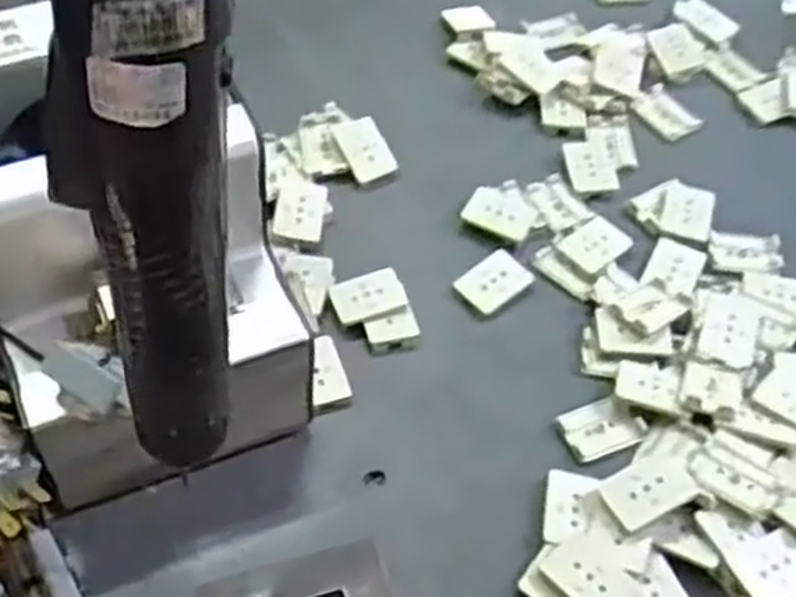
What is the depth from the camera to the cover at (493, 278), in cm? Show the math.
Opposite edges: (466, 304), (521, 263)
True size across the line of sight ≈ 3.7 cm
Size in pixels = √((521 - 466)² + (304 - 263)²) = 69 px
Focal length ≈ 1000 px
Distance from the camera = focal length × true size / size in pixels = 1000 × 3.7 / 69 = 53.6 cm
